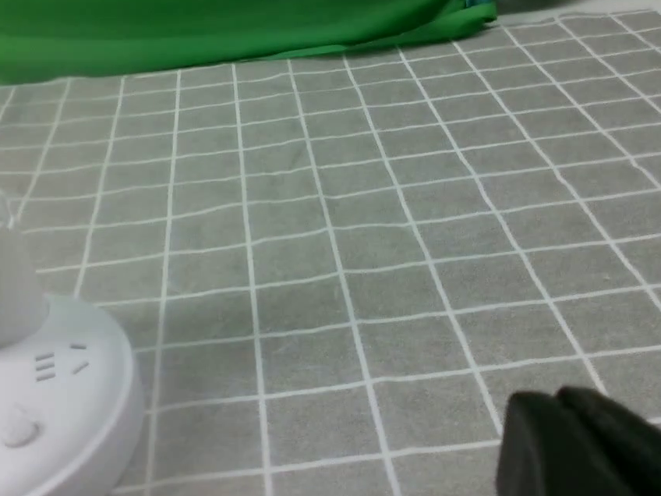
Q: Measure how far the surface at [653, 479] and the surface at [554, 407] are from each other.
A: 1.7 cm
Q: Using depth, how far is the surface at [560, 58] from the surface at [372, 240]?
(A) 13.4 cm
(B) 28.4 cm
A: B
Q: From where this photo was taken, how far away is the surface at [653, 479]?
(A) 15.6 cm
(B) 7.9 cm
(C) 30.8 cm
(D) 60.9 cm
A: B
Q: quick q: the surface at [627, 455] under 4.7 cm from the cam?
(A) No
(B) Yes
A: A
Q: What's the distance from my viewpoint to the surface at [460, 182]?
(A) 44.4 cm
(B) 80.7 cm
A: A
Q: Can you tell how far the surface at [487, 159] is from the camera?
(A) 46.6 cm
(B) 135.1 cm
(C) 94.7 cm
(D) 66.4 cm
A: A
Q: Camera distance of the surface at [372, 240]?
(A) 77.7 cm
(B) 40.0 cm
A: B
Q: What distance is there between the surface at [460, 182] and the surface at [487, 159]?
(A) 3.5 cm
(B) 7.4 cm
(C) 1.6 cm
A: A
